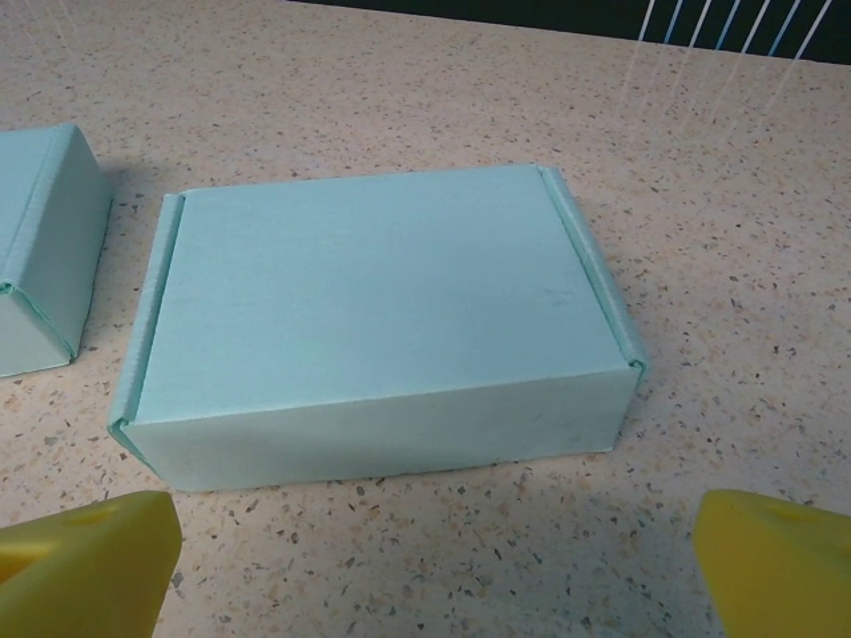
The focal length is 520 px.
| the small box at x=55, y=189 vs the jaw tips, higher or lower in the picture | Higher. |
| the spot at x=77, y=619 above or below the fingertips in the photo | Below. |
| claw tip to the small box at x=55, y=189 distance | 205mm. |
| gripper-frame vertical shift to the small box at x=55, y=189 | 30mm up. |
